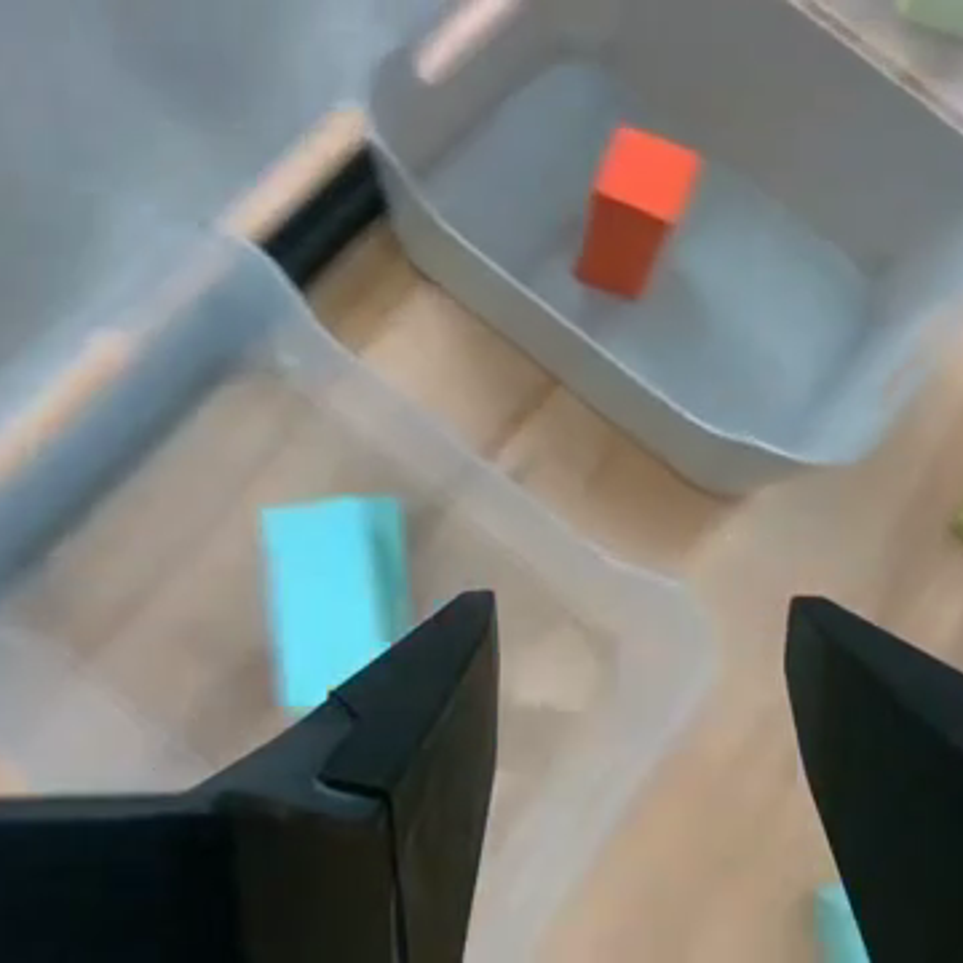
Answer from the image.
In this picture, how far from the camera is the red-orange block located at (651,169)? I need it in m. It's about 0.288 m away.
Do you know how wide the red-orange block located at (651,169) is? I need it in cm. I'd say 2.9 cm.
